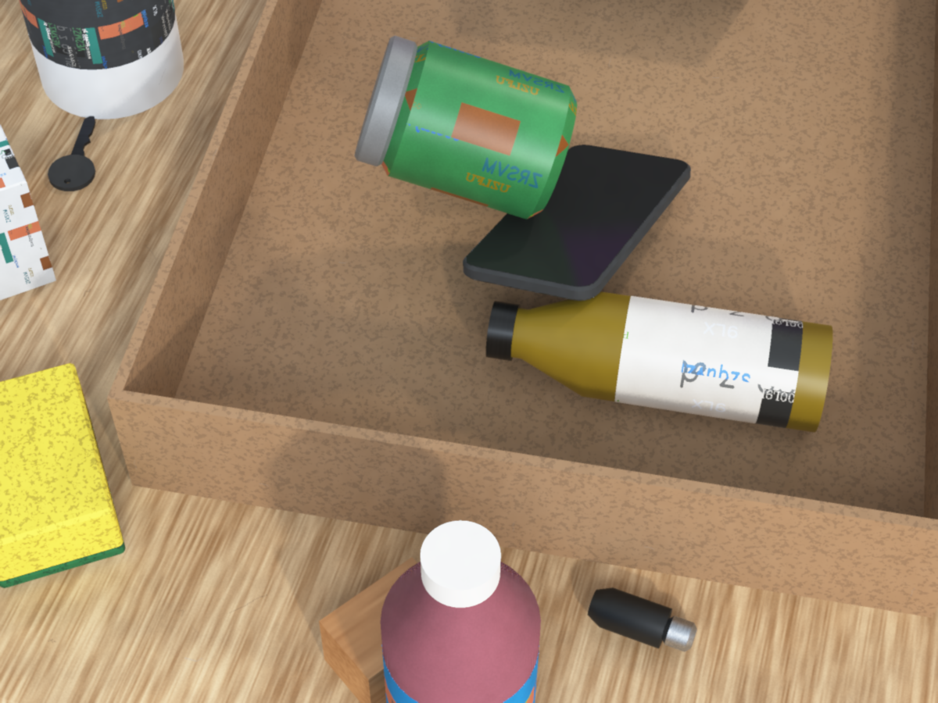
What is the depth value of the spot at (758, 67)? Give it in cm.
101.9 cm.

What's the distance between the jar at (467, 126) and the phone at (580, 224)? Give it in cm.
8.9 cm.

Depth of the bottle at (460, 624) from the viewer? Give it in cm.
62.2 cm.

Say the depth of the spot at (236, 66). Give it in cm.
102.3 cm.

Which sits closer to the camera, the plug at (640, 619) or the phone at (580, 224), in this frame?
The plug.

Find the distance between the jar at (467, 126) and the camera. Give it in cm.
83.8 cm.

What's the z-distance of the spot at (707, 640) from the camera? Give it in cm.
78.0 cm.

